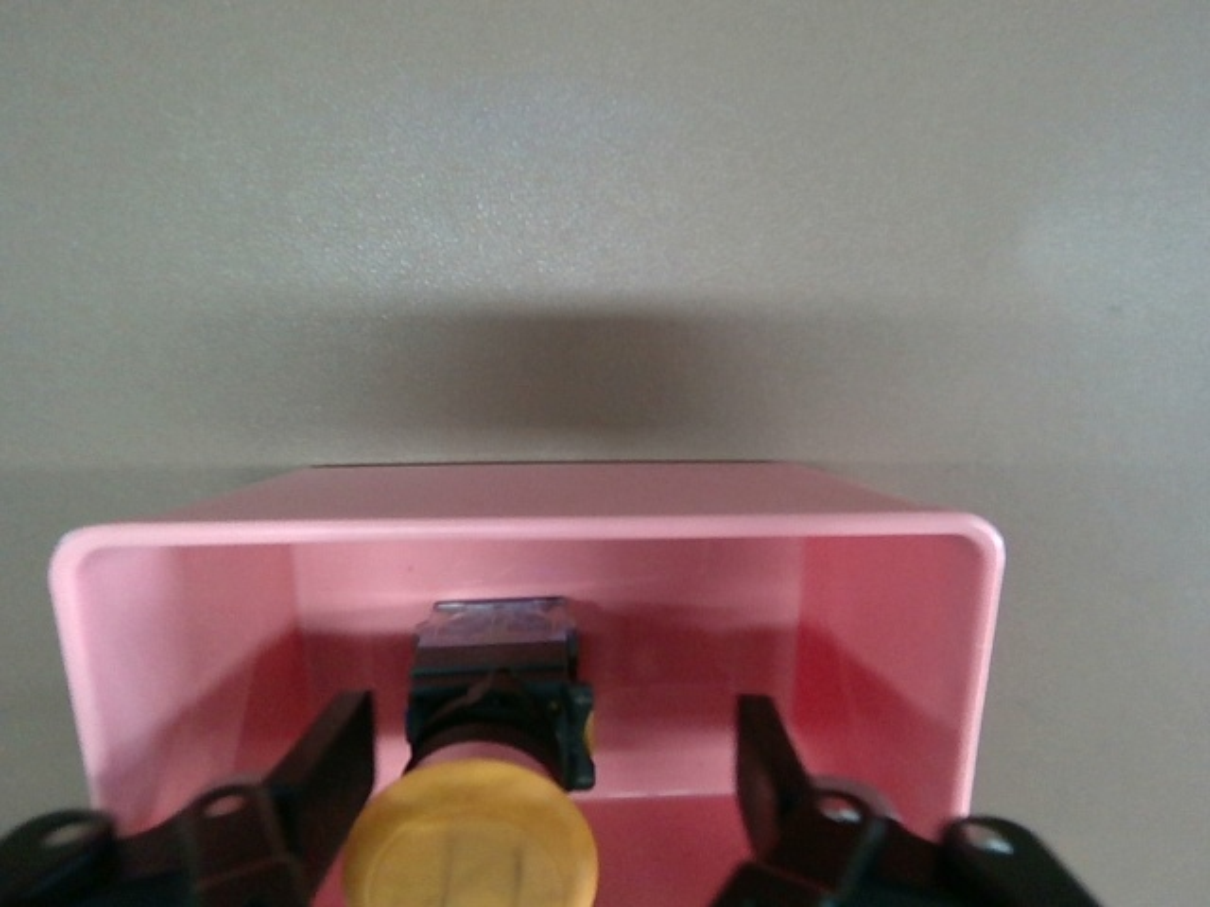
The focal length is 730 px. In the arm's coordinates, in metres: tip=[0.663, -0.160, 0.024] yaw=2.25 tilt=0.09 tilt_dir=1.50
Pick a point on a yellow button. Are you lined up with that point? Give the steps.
Yellow button: at (469, 855)
Spot straight below the gripper: (561, 722)
Error right in the picture ≈ -0.013 m
Error up in the picture ≈ 0.013 m, ignoring height (the point only appears below the landing spot because of the viewpoint)
Picture right, in the arm's axes = (cos(yaw), sin(yaw)) = (cos(2.25), sin(2.25)) = (-0.628, 0.778)
Picture up, in the arm's axes = (-sin(yaw), cos(yaw)) = (-0.778, -0.628)
Move = error right × picture right + error up × picture up = -0.013 × (-0.628, 0.778) + 0.013 × (-0.778, -0.628) = (-0.002, -0.018) m
Goal = tip + move = (0.663, -0.160) + (-0.002, -0.018) = (0.661, -0.178) m
Distance to move = √((-0.002)² + (-0.018)²) = 0.018 m
Lined up (within 0.02 m)? 0.018 < 0.02, so yes
